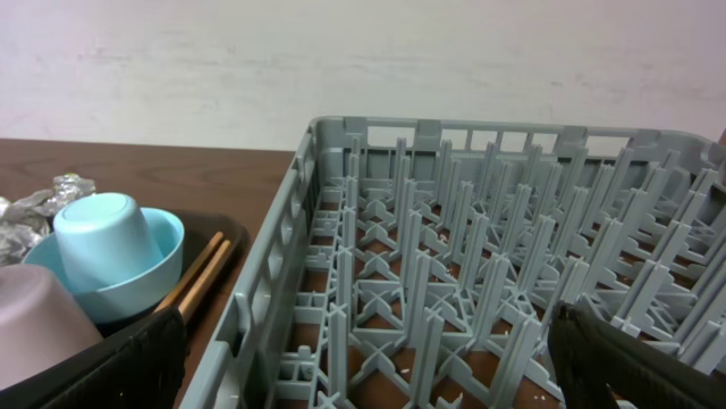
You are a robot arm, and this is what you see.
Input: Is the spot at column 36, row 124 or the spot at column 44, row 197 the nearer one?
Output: The spot at column 44, row 197.
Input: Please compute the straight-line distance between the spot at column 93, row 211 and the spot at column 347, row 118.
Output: 28.3 cm.
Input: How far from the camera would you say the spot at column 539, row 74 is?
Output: 53.5 cm.
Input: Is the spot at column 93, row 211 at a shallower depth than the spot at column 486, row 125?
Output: Yes.
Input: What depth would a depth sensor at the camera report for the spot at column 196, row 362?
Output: 27.4 cm.
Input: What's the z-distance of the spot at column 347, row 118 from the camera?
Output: 45.9 cm.
